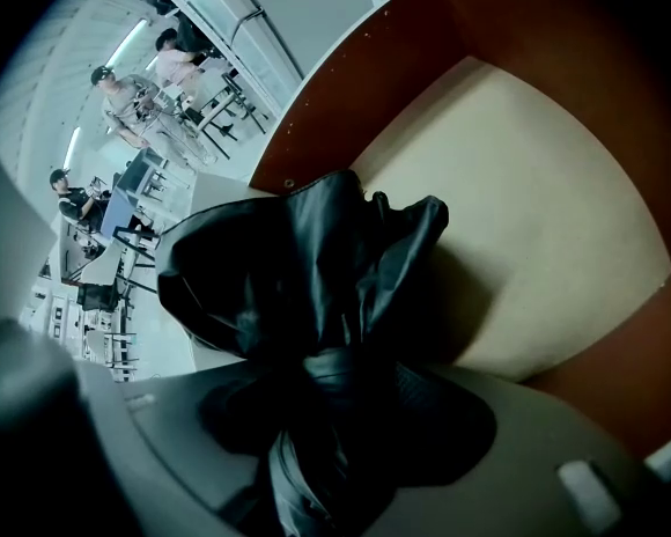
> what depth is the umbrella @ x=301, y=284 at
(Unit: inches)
It's 3.4 in away.
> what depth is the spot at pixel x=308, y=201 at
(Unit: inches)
It's 3.4 in away.
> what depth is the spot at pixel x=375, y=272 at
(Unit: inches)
It's 3.2 in away.
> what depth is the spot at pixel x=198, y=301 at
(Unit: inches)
It's 3.1 in away.
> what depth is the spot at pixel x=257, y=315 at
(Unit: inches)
It's 3.2 in away.
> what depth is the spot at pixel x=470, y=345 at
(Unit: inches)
It's 4.0 in away.
